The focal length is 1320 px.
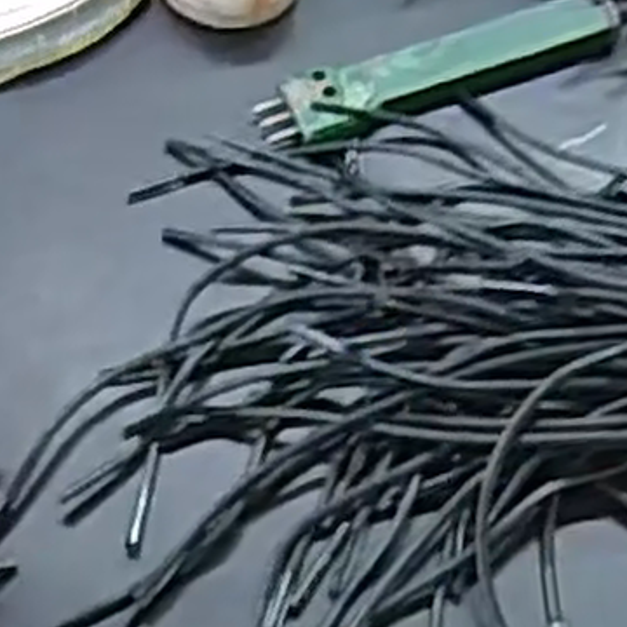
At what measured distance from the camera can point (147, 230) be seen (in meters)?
0.360

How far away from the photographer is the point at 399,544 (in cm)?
31.3

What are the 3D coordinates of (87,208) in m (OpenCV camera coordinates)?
(-0.062, -0.029, 0.364)

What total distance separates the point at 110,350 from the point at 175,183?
0.053m

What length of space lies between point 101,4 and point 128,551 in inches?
6.57

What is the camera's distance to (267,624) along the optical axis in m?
0.305

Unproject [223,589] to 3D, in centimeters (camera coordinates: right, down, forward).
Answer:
(-2.1, 6.3, 30.9)

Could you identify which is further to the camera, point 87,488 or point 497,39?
point 497,39

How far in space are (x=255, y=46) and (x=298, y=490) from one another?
0.487 ft

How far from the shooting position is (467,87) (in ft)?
1.238

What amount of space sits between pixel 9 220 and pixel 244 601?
0.125m

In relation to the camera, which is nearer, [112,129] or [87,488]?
[87,488]

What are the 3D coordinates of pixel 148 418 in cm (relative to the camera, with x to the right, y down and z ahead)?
(-4.0, 2.6, 32.6)

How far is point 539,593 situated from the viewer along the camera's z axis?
31.1cm

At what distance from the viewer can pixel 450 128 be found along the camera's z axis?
0.381 meters

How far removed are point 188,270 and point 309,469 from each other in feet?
0.221

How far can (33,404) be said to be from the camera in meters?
0.332

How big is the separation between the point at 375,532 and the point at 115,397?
0.071 meters

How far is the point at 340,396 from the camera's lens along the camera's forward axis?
13.15 inches

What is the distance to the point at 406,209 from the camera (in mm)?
355
